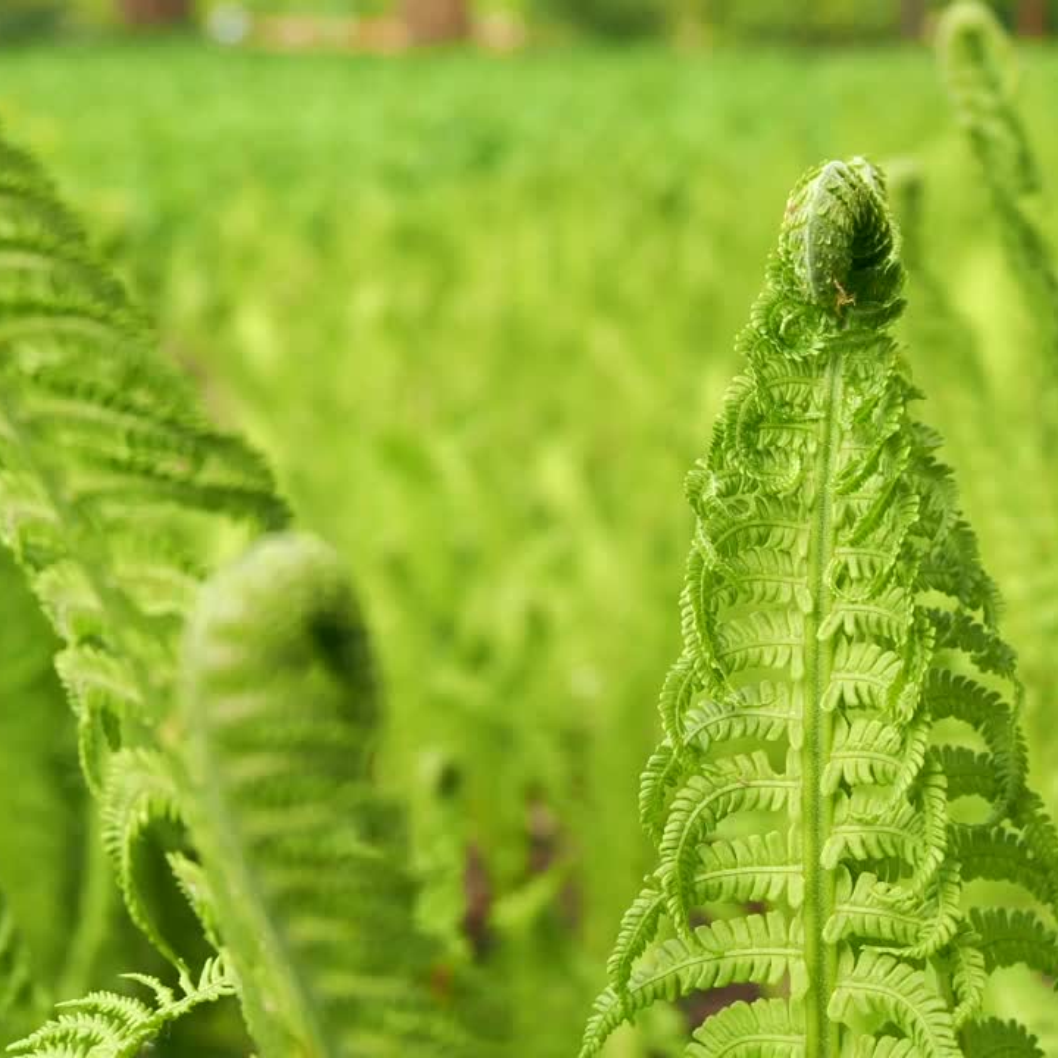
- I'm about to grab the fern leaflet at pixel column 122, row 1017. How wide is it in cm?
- ~1.7 centimeters
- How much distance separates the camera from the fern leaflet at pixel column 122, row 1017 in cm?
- ~65.1 centimeters
